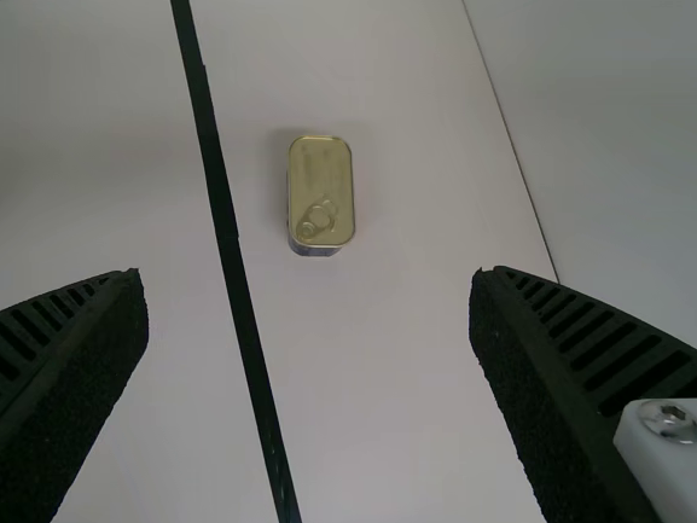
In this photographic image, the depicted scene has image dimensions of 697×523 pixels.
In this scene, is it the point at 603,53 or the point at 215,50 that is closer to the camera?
the point at 603,53

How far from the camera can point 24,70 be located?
42.1 centimetres

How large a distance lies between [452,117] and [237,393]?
349 millimetres

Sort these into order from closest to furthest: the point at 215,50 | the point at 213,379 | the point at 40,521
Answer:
1. the point at 40,521
2. the point at 213,379
3. the point at 215,50

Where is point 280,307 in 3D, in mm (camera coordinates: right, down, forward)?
(-60, 40, 419)

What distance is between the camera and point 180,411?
15.07 inches

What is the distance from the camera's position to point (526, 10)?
45.3 centimetres

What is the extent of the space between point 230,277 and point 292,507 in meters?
0.20

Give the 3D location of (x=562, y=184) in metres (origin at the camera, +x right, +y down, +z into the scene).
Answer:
(0.206, -0.075, 0.457)

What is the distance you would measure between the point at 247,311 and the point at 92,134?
0.698 ft

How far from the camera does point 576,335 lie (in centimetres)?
8.6

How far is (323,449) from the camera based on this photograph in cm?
39.8

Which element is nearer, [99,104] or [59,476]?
[59,476]

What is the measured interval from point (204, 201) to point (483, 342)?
36.4 centimetres

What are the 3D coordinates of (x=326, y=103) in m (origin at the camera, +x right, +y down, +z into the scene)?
(-0.022, -0.160, 0.476)

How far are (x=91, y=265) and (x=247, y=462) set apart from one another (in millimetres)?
208

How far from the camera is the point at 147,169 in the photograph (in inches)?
16.66

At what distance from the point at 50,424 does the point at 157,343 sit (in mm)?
339

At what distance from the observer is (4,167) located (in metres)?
0.40

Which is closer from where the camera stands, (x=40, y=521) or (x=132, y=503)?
(x=40, y=521)

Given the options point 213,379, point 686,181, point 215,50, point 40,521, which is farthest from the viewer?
point 215,50

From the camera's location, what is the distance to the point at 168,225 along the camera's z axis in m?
0.42

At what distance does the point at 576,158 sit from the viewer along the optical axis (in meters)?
0.43
